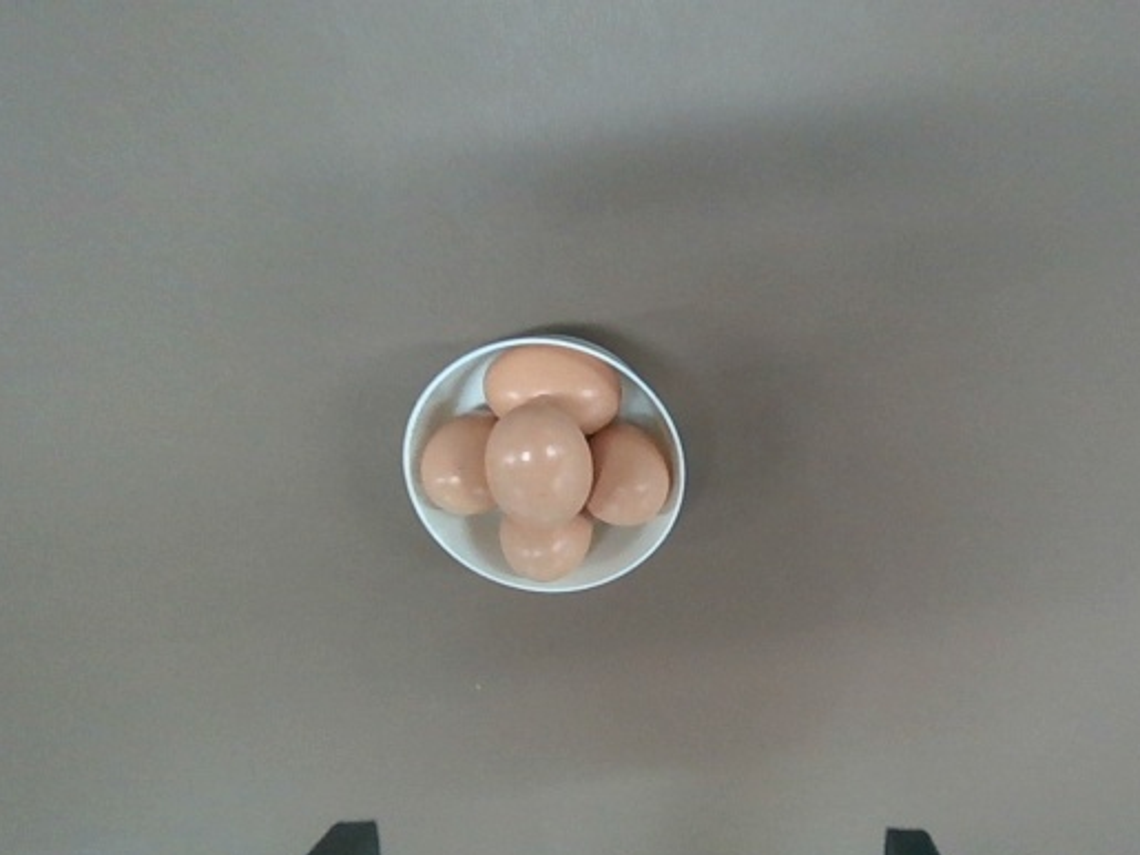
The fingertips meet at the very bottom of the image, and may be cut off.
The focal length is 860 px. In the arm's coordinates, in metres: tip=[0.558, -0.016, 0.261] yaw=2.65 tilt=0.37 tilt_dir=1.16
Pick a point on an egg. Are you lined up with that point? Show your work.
Egg: pixel (536, 371)
Where the gripper would land: (646, 412)
Offset right in the picture ≈ -0.044 m
Offset up in the picture ≈ 0.027 m
Picture right, in the arm's axes = (cos(yaw), sin(yaw)) = (cos(2.65), sin(2.65)) = (-0.882, 0.472)
Picture up, in the arm's axes = (-sin(yaw), cos(yaw)) = (-0.472, -0.882)
Move = offset right × picture right + offset up × picture up = -0.044 × (-0.882, 0.472) + 0.027 × (-0.472, -0.882) = (0.026, -0.045) m
Target = tip + move = (0.558, -0.016) + (0.026, -0.045) = (0.584, -0.061) m
Length of the move = √(0.026² + (-0.045)²) = 0.052 m
Lined up (within 0.02 m)? 0.052 ≥ 0.02, so no
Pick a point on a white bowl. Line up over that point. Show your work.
White bowl: pixel (457, 393)
Where the gripper would land: (646, 412)
Offset right in the picture ≈ -0.082 m
Offset up in the picture ≈ 0.011 m
Picture right, in the arm's axes = (cos(yaw), sin(yaw)) = (cos(2.65), sin(2.65)) = (-0.882, 0.472)
Picture up, in the arm's axes = (-sin(yaw), cos(yaw)) = (-0.472, -0.882)
Move = offset right × picture right + offset up × picture up = -0.082 × (-0.882, 0.472) + 0.011 × (-0.472, -0.882) = (0.067, -0.048) m
Target = tip + move = (0.558, -0.016) + (0.067, -0.048) = (0.625, -0.064) m
Length of the move = √(0.067² + (-0.048)²) = 0.082 m
Already lined up (within 0.02 m)? 0.082 ≥ 0.02, so no
